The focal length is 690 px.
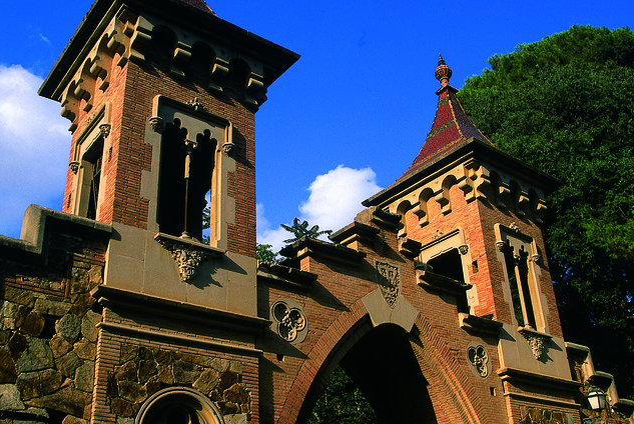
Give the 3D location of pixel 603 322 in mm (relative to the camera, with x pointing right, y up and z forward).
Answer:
(9882, -3824, 23997)

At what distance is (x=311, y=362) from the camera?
10.8 metres

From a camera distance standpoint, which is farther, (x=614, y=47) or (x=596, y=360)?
(x=614, y=47)

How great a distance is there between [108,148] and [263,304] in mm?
3376

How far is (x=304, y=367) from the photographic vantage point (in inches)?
421

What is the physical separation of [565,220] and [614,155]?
136 inches

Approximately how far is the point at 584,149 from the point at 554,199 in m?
2.59

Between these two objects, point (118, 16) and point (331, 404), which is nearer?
point (118, 16)

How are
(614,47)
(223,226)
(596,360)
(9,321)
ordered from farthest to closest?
(614,47), (596,360), (223,226), (9,321)

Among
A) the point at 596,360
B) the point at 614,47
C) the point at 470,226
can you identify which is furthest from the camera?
the point at 614,47

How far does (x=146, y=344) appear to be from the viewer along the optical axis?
8.99m

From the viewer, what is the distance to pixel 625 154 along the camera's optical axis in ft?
83.1

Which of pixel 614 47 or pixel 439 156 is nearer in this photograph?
pixel 439 156

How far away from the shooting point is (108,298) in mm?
8842

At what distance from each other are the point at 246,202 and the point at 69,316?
3525 millimetres

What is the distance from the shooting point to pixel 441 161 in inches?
628

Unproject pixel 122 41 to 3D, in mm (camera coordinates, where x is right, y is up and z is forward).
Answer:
(-3118, 2738, 11022)

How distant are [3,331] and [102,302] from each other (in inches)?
49.2

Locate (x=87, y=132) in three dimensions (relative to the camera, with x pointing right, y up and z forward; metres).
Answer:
(-3.99, 1.38, 11.91)

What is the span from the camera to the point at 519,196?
54.0 feet

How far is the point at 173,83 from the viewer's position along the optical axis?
1122cm

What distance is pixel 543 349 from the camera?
14.9m

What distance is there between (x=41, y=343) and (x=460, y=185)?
398 inches
